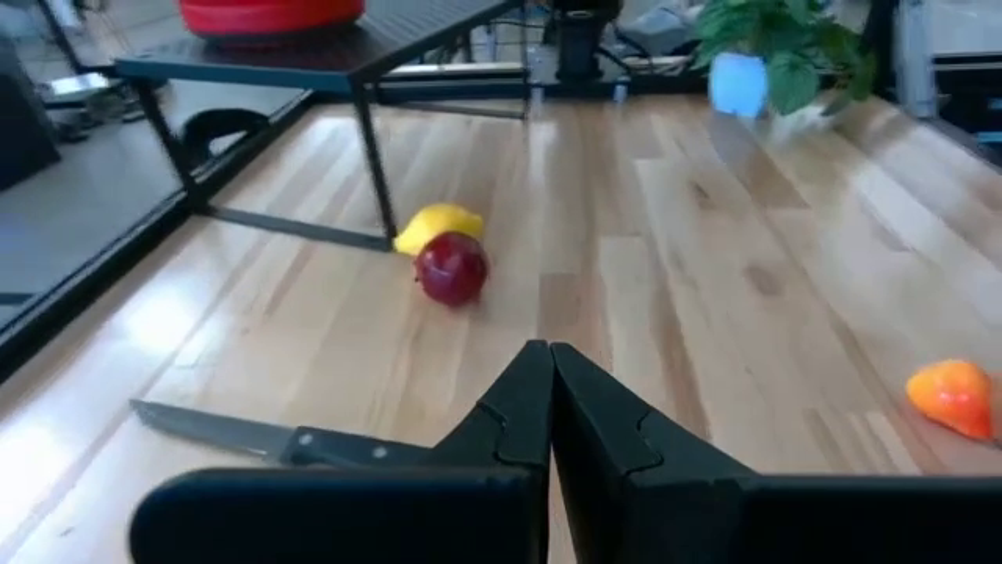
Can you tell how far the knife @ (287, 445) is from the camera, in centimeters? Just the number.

24.7

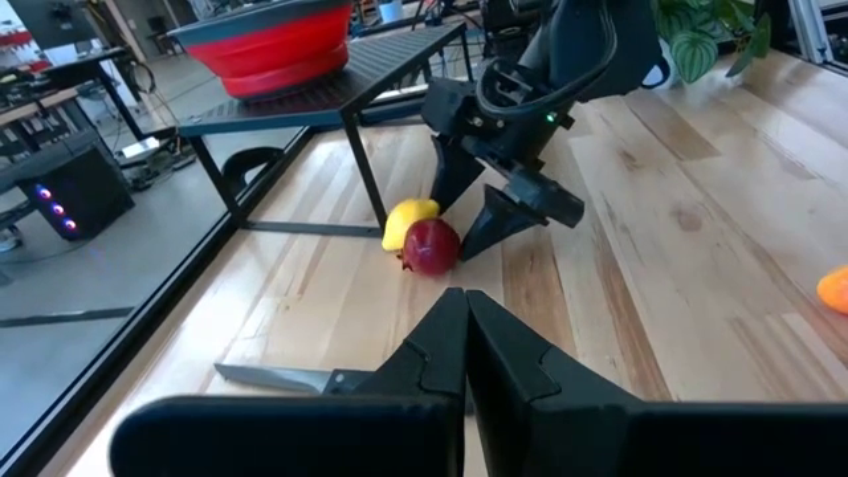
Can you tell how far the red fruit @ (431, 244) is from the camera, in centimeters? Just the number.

35.7

